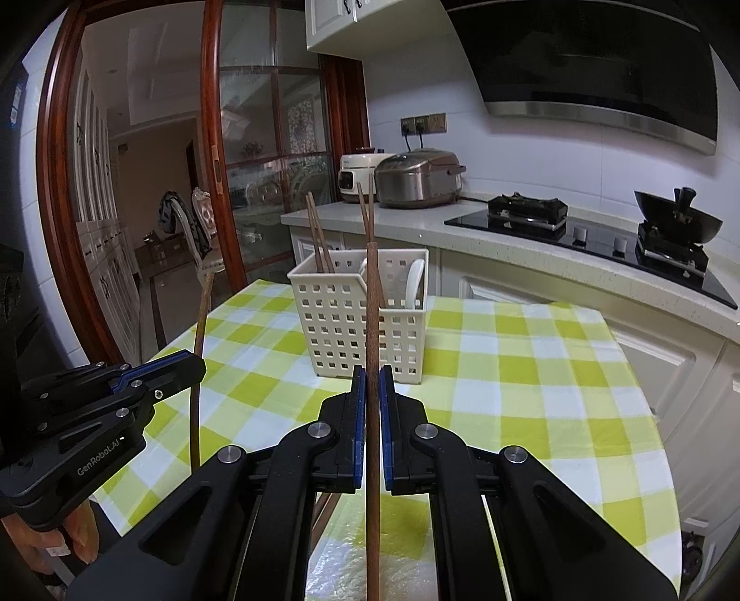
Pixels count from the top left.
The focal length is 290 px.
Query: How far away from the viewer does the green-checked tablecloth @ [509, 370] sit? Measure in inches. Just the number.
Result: 13.6
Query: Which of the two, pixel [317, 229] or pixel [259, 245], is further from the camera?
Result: pixel [259, 245]
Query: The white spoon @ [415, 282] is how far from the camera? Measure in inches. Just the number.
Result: 13.0
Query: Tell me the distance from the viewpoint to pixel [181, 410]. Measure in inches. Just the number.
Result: 12.3
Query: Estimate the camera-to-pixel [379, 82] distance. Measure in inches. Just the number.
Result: 45.9
